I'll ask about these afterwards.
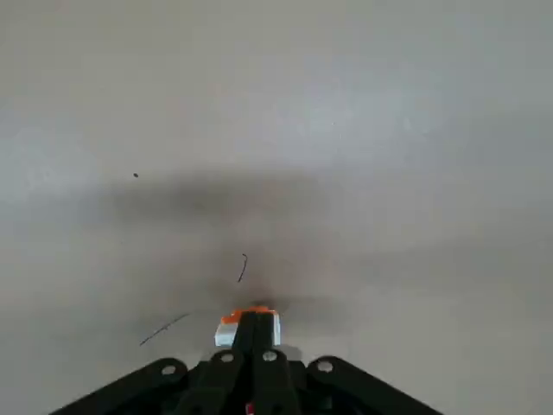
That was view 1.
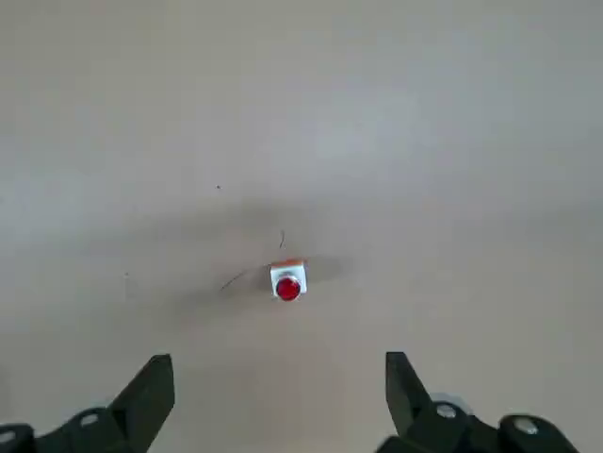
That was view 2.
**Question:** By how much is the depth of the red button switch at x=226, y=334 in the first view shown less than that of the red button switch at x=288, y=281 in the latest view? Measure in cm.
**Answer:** 17.9 centimetres.

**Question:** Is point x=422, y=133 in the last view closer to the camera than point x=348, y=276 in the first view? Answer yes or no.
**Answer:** No.

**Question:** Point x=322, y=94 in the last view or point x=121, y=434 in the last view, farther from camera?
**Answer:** Point x=322, y=94 in the last view.

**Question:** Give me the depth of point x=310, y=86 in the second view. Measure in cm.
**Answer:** 42.2 centimetres.

